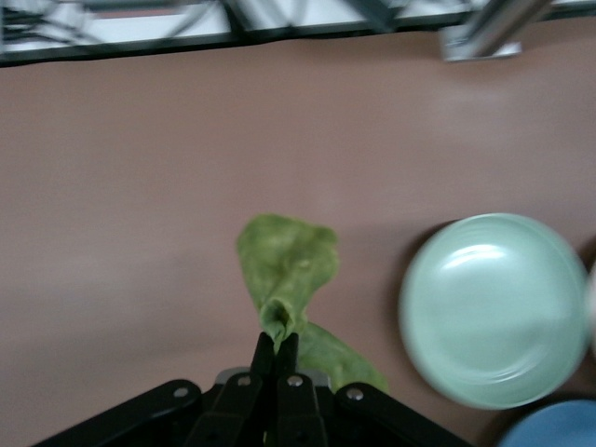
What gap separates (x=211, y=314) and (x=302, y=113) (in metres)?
0.230

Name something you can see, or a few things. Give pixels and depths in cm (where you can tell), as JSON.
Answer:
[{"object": "blue plate", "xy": [554, 433]}, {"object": "lettuce", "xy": [290, 270], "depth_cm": 15.6}, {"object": "mint green plate", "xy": [495, 309], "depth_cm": 37.3}]

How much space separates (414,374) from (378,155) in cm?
23.4

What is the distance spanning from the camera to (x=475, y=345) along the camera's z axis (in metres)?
0.368

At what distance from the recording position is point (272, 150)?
0.382 meters

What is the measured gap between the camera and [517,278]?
0.378 m

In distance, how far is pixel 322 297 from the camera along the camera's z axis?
0.371 metres

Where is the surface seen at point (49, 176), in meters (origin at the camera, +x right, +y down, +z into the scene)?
(-0.252, -0.051, 0.359)

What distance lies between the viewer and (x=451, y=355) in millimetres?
365

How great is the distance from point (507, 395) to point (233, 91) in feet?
1.382

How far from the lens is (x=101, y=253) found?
1.169 feet

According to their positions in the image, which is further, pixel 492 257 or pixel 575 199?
pixel 575 199

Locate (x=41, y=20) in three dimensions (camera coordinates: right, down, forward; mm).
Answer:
(-267, -213, 370)

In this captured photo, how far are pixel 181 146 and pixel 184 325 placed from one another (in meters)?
0.182

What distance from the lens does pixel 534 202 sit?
402 millimetres

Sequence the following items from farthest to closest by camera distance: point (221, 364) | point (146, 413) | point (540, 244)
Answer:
point (540, 244)
point (221, 364)
point (146, 413)

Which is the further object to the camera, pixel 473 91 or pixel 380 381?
pixel 473 91

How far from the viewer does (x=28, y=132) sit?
0.361 m
